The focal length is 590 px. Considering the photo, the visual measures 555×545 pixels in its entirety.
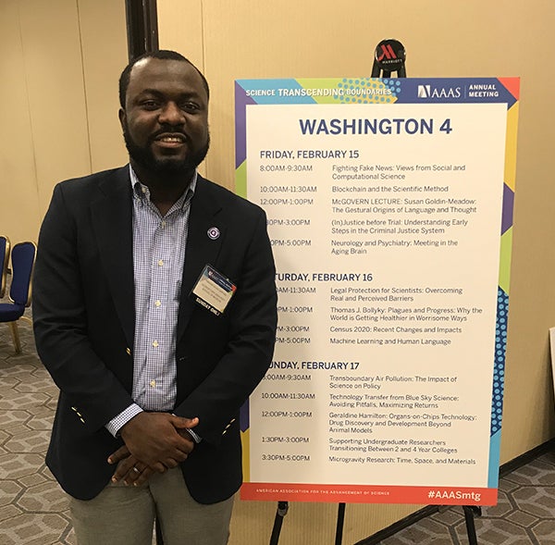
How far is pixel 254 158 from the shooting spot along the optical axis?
1.65 meters

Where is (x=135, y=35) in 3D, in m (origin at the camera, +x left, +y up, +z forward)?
(0.44, 0.73, 1.81)

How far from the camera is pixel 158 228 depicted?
1425 mm

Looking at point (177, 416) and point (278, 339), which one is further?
point (278, 339)

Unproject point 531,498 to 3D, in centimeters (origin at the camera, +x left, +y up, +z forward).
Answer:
(-122, -109, 283)

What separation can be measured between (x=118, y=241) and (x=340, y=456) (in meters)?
0.91

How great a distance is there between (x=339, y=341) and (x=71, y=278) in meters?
0.76

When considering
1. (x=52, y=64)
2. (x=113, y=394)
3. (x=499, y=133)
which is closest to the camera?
(x=113, y=394)

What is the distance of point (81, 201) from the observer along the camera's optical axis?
4.53ft

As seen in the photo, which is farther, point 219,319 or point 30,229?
point 30,229

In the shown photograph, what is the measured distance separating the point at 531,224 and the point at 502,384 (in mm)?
1372

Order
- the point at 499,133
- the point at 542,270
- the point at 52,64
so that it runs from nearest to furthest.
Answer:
the point at 499,133, the point at 542,270, the point at 52,64

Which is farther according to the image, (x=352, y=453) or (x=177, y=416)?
(x=352, y=453)

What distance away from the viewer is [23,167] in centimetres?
678

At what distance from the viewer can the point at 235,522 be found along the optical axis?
2.16 metres

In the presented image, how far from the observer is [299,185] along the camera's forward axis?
1.65 m

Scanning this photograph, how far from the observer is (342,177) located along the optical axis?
163 cm

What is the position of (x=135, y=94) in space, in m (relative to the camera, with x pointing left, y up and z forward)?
(0.33, 0.41, 1.36)

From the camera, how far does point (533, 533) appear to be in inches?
100.0

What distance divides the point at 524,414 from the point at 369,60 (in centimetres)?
206

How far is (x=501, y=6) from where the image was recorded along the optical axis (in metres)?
2.40

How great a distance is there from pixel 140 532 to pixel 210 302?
64 centimetres

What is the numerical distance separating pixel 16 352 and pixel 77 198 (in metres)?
3.90
